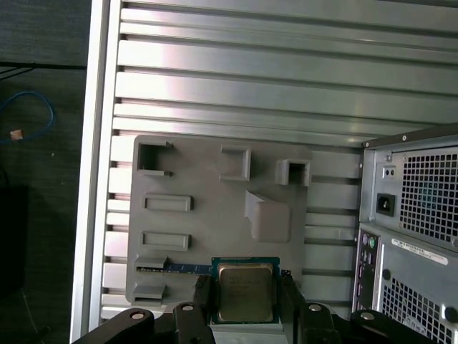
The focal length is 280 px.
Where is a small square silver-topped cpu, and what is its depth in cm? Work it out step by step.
Location: (247, 290)
Opposite edges: (246, 264), (246, 322)
Apparent span = 322 - 264 = 58 px
Physical span ~ 3.1 cm
Depth = focal length * physical span / apparent span = 280 * 3.1 / 58 = 15.0 cm
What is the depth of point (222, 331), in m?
0.358
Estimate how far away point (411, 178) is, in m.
0.282
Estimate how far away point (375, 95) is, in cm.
36.1
